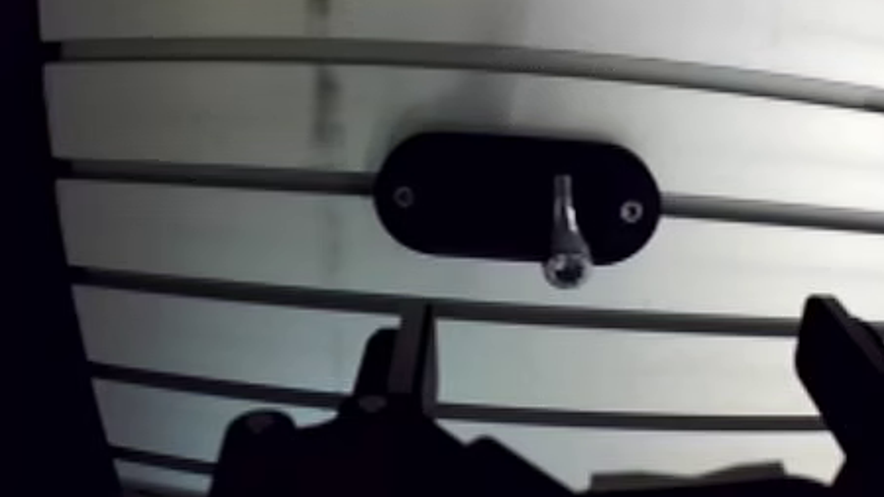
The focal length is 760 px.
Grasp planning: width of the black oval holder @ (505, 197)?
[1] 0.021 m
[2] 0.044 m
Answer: [2]
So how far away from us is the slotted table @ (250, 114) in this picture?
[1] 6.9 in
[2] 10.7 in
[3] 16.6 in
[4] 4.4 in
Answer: [2]
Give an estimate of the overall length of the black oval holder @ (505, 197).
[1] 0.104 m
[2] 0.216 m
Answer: [1]
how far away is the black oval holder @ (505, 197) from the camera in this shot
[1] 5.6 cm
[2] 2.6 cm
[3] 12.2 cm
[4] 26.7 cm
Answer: [4]
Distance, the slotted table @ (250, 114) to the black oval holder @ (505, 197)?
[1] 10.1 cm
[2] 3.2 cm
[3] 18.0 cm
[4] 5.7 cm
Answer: [1]
